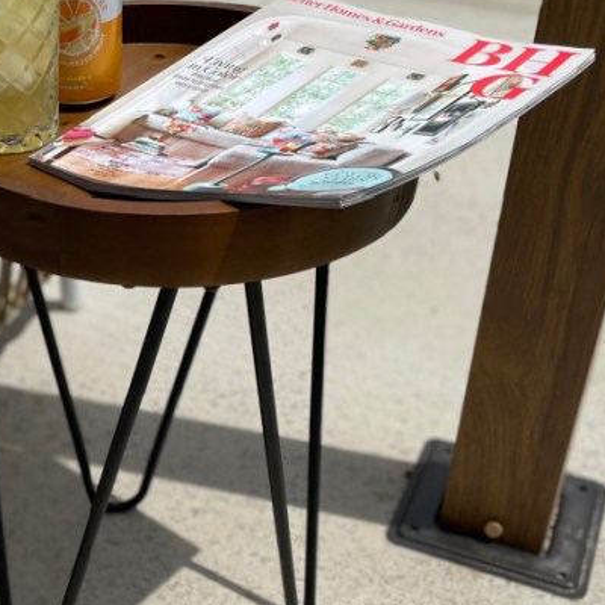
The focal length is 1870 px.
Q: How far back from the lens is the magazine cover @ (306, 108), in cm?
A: 107.3cm
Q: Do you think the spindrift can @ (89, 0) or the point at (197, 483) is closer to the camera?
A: the spindrift can @ (89, 0)
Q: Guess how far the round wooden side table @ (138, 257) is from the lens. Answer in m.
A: 0.998m
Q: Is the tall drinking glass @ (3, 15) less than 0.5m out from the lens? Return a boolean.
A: false
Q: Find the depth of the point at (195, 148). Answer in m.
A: 1.051m
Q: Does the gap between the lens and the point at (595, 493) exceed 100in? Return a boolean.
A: false
